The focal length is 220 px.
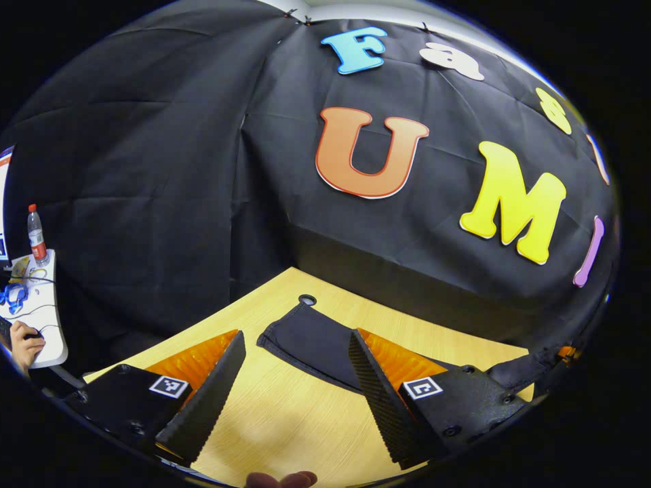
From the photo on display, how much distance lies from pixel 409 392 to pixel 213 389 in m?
0.086

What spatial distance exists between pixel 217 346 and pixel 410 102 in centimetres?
50.8

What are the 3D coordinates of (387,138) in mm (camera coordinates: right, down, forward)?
(129, -238, 376)

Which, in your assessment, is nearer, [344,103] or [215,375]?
[215,375]

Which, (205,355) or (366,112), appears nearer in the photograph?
(205,355)

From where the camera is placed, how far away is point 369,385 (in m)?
0.090

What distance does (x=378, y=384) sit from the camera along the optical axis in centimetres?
8.0

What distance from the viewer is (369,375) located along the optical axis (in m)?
0.093

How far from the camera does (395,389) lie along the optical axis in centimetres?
7.0

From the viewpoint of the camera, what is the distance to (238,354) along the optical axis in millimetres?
114

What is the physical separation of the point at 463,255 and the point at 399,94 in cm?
39.3

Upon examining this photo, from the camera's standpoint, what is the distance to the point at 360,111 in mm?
369

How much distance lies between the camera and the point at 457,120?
11.77 inches

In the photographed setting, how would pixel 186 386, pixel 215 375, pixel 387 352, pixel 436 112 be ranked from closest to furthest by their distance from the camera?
pixel 186 386 < pixel 215 375 < pixel 387 352 < pixel 436 112

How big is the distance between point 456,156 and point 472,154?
3.7 centimetres

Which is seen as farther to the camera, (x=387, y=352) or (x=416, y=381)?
(x=387, y=352)

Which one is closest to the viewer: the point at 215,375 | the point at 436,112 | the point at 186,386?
the point at 186,386

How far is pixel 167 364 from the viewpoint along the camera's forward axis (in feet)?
0.235

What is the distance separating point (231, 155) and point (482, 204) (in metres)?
0.617

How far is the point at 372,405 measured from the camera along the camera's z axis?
3.17 inches

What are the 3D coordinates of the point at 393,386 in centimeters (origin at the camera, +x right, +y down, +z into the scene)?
(3.2, 7.1, 7.3)

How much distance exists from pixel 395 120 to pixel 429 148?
0.092 m

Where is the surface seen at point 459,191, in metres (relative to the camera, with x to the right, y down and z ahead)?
(0.260, -0.114, 0.349)
